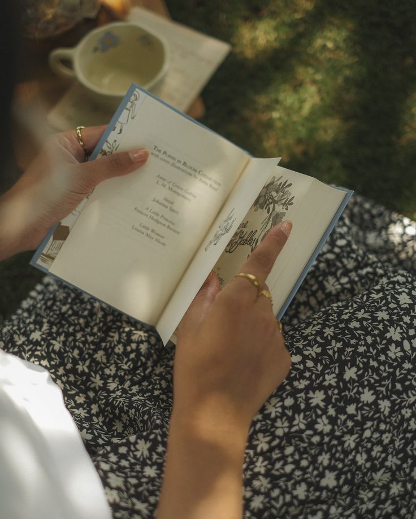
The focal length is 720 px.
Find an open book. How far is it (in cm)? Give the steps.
Location: (183, 218)
Endpoints: (45, 238), (350, 195)
Size in pixels = sqrt((350 - 45)^2 + (238 - 195)^2) = 308 px
Physical size ≈ 25.1 cm
Distance = focal length * physical size / size in pixels = 720 * 25.1 / 308 = 58.7 cm
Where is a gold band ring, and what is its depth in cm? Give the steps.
Location: (82, 141)
Endpoints: (77, 126), (86, 161)
Size in pixels = sqrt((86 - 77)^2 + (161 - 126)^2) = 36 px
Physical size ≈ 3.1 cm
Distance = focal length * physical size / size in pixels = 720 * 3.1 / 36 = 62.0 cm
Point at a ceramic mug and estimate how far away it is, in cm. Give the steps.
Location: (113, 61)
Endpoints: (50, 66), (168, 54)
Size in pixels = sqrt((168 - 50)^2 + (66 - 54)^2) = 119 px
Physical size ≈ 12.0 cm
Distance = focal length * physical size / size in pixels = 720 * 12.0 / 119 = 72.6 cm
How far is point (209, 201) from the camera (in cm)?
58.7
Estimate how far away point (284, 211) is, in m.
0.546
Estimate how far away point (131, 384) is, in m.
0.603
